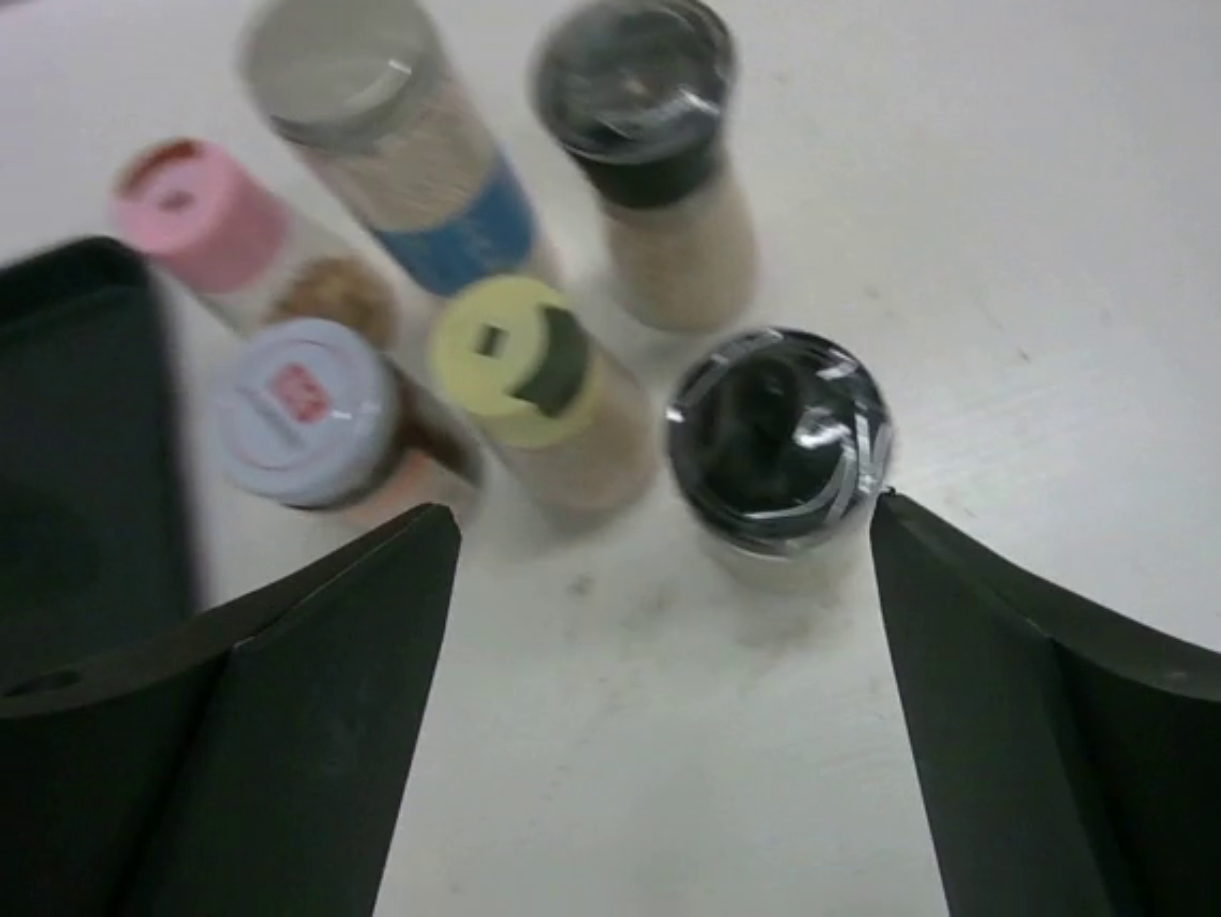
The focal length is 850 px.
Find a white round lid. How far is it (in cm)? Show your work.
Pixel: (307, 403)
Edge pixels: (277, 499), (336, 324)
Size in the image = √((336 − 277)² + (499 − 324)²) = 185 px
Physical size ≈ 6.0 cm
Distance = focal length × physical size / size in the image = 850 × 6.0 / 185 = 27.6 cm
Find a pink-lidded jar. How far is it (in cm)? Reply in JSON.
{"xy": [193, 211], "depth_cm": 28.8}
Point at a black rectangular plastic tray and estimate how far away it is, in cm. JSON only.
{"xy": [97, 558], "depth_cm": 36.7}
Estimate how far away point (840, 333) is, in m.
0.35
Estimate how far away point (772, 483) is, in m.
0.22
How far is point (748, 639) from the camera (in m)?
0.32
